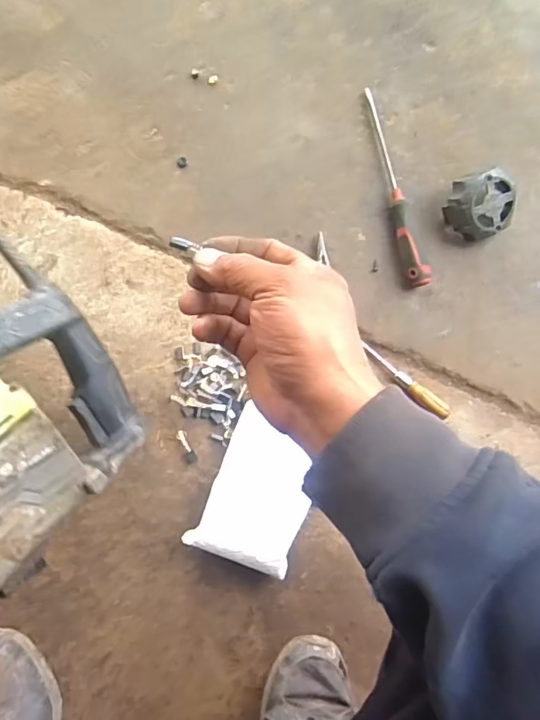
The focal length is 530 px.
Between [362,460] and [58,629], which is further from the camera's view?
[58,629]

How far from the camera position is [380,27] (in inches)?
28.48

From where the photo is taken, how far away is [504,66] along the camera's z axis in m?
0.76

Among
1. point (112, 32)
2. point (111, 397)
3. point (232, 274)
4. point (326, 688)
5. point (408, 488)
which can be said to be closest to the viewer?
point (408, 488)

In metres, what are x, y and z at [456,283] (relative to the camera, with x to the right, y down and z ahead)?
(0.245, -0.100, 0.698)

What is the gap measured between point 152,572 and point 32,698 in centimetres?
16.2

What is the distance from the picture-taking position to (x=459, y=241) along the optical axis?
709 mm

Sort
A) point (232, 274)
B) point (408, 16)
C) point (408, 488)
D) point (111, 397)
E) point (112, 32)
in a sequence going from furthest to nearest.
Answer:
1. point (408, 16)
2. point (112, 32)
3. point (111, 397)
4. point (232, 274)
5. point (408, 488)

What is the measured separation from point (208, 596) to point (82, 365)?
31.7cm

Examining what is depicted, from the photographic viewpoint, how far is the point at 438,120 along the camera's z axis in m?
0.72

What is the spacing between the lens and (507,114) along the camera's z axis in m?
0.75

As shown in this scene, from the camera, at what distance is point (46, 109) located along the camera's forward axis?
0.64m

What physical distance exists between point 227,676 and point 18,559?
321 mm

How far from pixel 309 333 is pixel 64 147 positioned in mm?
507

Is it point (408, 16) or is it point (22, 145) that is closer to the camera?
point (22, 145)

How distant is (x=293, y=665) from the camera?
0.59 meters

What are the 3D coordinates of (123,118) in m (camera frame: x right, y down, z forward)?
(-0.181, -0.297, 0.653)

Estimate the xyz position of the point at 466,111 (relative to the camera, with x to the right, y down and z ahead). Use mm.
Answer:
(274, -345, 737)

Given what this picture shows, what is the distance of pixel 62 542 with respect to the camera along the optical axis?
0.59 meters

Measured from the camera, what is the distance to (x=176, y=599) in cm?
61.1

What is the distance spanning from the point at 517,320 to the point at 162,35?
0.59m

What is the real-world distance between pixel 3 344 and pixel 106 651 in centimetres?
37.5

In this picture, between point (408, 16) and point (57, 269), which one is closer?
point (57, 269)
